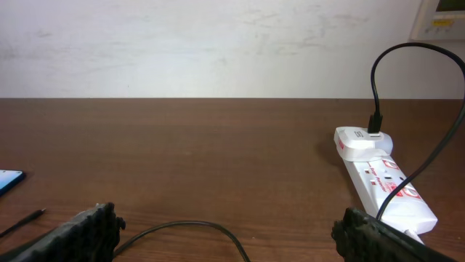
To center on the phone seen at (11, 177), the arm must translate left.
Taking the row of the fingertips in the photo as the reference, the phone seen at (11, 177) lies above it.
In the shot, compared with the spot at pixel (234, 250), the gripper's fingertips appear higher.
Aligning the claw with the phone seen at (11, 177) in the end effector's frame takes 0.347 m left and 0.150 m down.
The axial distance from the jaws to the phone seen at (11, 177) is 0.231 m.
